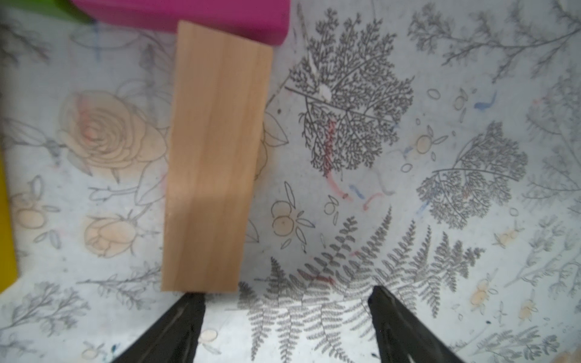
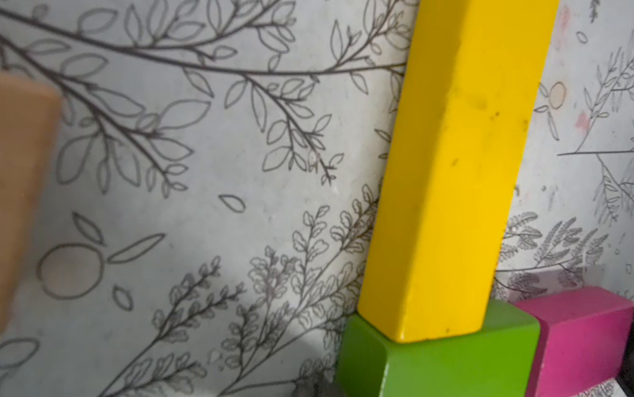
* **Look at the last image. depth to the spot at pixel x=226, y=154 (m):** 0.07
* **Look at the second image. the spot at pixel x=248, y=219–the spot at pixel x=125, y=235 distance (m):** 0.02
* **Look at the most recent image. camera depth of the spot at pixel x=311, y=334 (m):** 0.10
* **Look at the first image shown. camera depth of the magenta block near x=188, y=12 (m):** 0.06
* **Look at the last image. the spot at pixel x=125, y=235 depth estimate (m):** 0.07
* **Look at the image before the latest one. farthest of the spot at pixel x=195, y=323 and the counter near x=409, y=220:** counter near x=409, y=220
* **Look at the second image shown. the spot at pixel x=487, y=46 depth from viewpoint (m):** 0.08
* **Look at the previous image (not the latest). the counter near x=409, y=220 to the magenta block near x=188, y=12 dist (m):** 0.13
